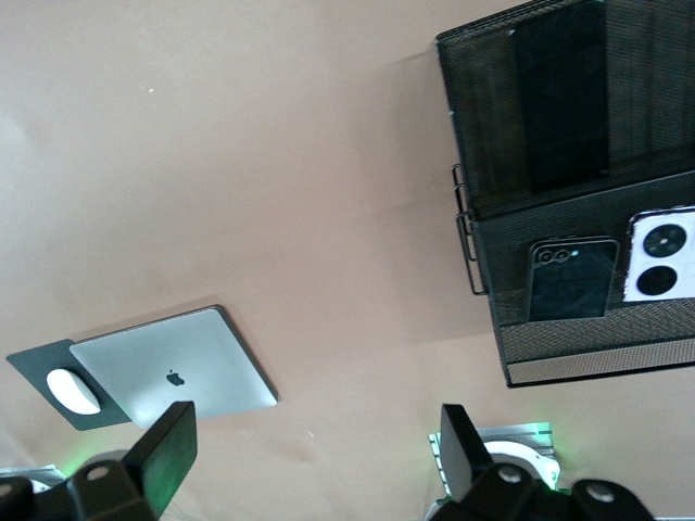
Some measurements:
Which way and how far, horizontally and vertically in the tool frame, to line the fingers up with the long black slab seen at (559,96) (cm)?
right by 20.3, up by 18.4

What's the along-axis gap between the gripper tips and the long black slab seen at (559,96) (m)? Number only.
0.235

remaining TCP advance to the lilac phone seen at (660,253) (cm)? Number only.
19.2

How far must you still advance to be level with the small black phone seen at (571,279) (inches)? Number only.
8.3

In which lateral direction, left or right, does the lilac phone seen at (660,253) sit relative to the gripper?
right

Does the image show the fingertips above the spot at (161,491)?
yes

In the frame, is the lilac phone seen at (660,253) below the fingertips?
no

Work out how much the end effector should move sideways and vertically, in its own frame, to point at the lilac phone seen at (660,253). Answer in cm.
right by 27.5, up by 4.5

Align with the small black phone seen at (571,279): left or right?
right

